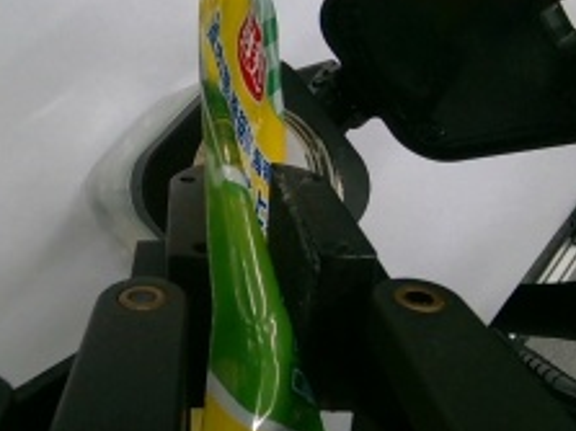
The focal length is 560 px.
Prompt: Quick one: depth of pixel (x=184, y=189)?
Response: 0.107 metres

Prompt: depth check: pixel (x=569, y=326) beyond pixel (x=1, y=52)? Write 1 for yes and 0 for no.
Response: 1

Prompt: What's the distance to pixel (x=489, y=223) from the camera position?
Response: 0.376 metres

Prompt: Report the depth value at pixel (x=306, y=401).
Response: 0.081 metres

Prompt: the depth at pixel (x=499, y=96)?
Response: 0.176 metres

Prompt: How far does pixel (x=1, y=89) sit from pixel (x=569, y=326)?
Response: 0.515 metres

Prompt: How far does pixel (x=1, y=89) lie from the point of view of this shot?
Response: 0.216 metres

